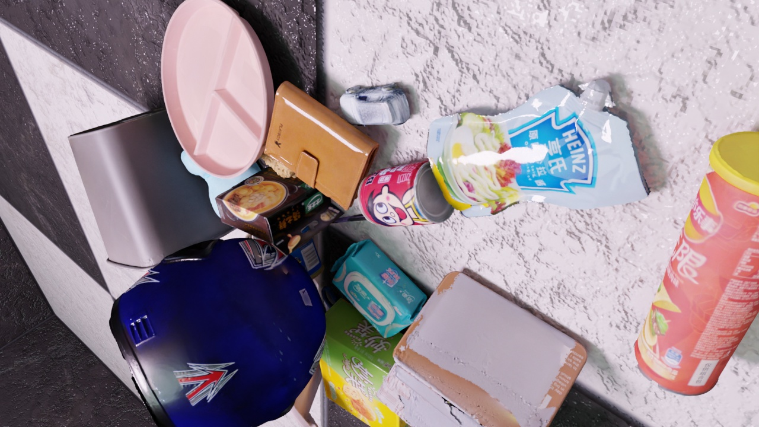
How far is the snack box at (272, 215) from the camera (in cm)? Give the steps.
Endpoints: (216, 197), (343, 214)
Actual span ~ 16.9 cm
Span in pixels = sqrt((343 - 216)**2 + (214 - 197)**2) = 128 px
Focal length ~ 540 px
Distance = focal length * actual span / span in pixels = 540 * 16.9 / 128 = 71.3 cm
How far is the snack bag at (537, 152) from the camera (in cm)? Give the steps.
Endpoints: (436, 180), (630, 132)
Actual span ~ 17.8 cm
Span in pixels = sqrt((630 - 436)**2 + (180 - 132)**2) = 200 px
Distance = focal length * actual span / span in pixels = 540 * 17.8 / 200 = 48.1 cm
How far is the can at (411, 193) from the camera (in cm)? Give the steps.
Endpoints: (359, 207), (453, 207)
Actual span ~ 10.2 cm
Span in pixels = 453 - 359 = 94 px
Distance = focal length * actual span / span in pixels = 540 * 10.2 / 94 = 58.6 cm
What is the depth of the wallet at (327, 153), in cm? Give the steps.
Endpoints: (271, 113), (364, 178)
Actual span ~ 13.1 cm
Span in pixels = sqrt((364 - 271)**2 + (178 - 113)**2) = 113 px
Distance = focal length * actual span / span in pixels = 540 * 13.1 / 113 = 62.6 cm
